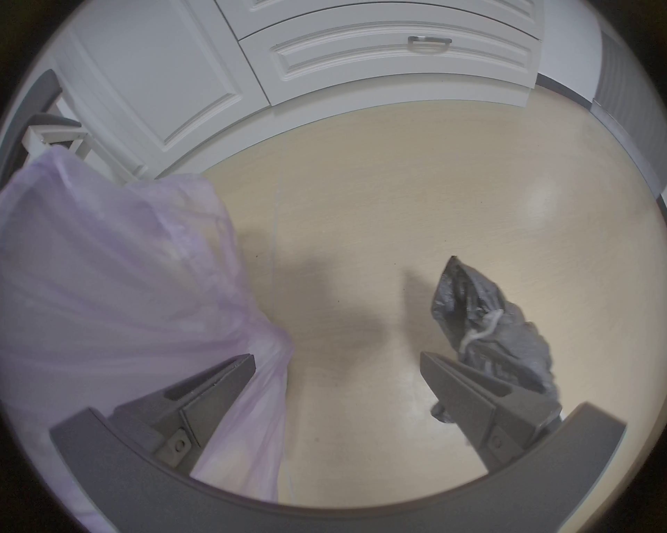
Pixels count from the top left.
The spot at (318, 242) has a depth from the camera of 245 millimeters.
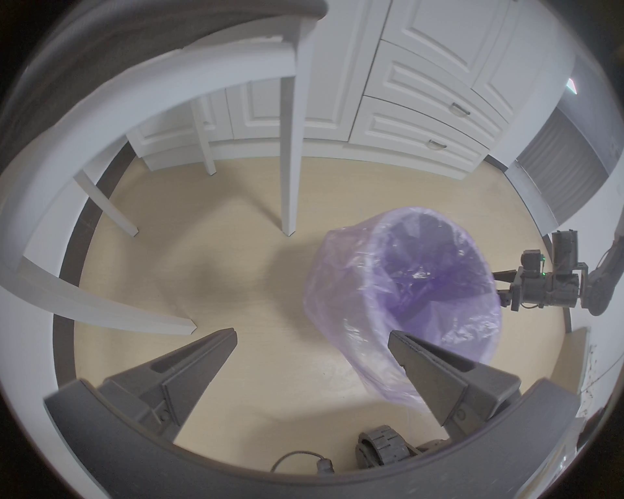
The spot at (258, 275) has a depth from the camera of 380 millimeters.
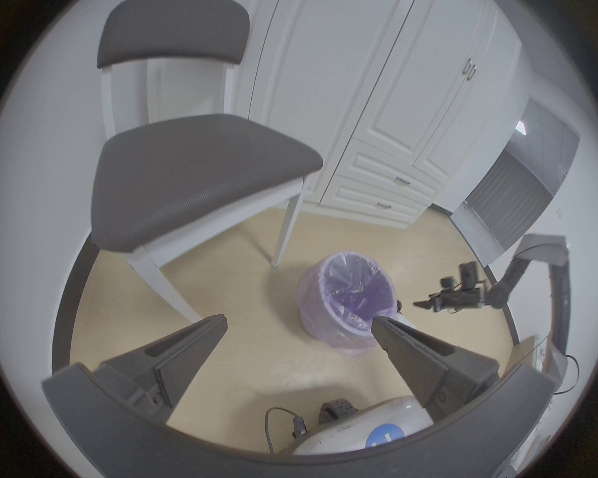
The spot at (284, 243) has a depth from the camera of 506 millimeters.
